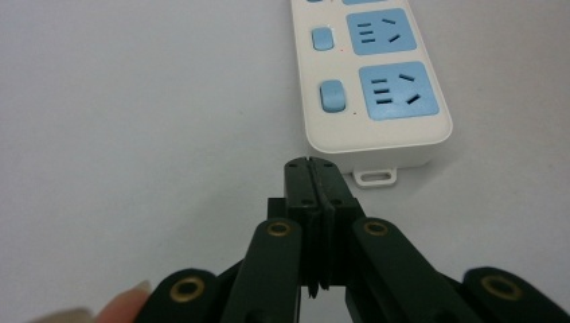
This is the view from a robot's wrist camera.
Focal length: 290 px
Suppose a robot drags the power strip a little to the right. Relative to the image, is that toward the centre or away from the centre?
away from the centre
Suppose the power strip and a cup placed at the exact middle of the image trade positions. Which way does the cup travel, left or right?
right
